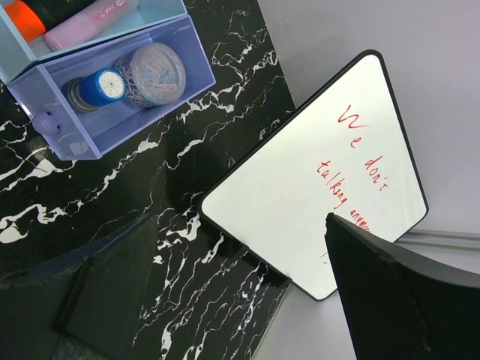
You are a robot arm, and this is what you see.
Query: How far does the light blue bin located at 85,136 sit to either side of the jaws? Measure in centimetres. A rough figure will do.
Result: 12 cm left
Query: In the left-right direction, how far is the pink marker located at 85,25 from the fingers? Measure in centimetres. A rough figure will do.
Result: 15 cm left
Query: How far away from the viewer does the light blue bin located at 85,136 sit? Measure in centimetres. A rough figure will do.
Result: About 22 cm
Query: Along the approach axis, how far is the pink marker located at 85,25 ahead of the jaws? Measure in centimetres. A rough figure will do.
Result: About 21 cm
